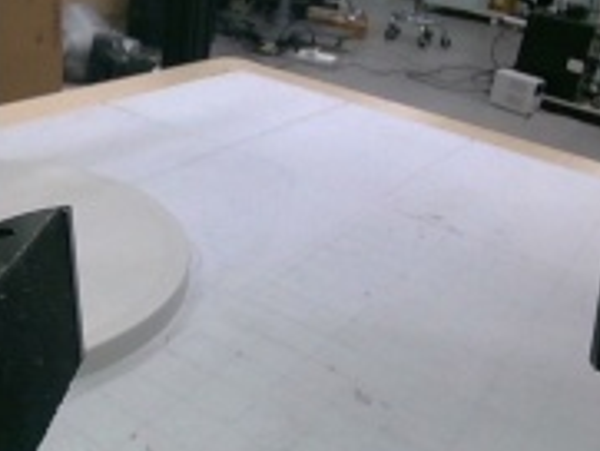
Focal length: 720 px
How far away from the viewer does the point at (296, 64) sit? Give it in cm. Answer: Somewhere near 328.3 centimetres.
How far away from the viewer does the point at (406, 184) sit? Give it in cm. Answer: Somewhere near 52.3 centimetres.
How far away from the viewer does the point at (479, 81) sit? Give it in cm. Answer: Somewhere near 340.2 centimetres.
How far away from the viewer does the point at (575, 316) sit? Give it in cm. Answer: Somewhere near 38.5 centimetres.
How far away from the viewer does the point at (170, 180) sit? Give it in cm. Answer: Somewhere near 46.9 centimetres.
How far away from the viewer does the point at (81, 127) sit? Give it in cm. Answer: Somewhere near 53.3 centimetres.
